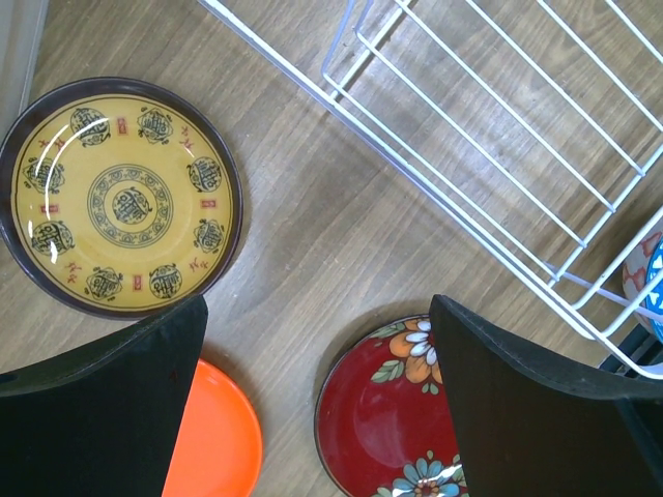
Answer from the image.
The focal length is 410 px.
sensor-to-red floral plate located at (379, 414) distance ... 0.30 metres
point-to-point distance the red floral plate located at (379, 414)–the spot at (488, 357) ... 0.23 metres
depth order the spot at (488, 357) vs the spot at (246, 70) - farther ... The spot at (246, 70)
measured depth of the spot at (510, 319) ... 0.30 metres
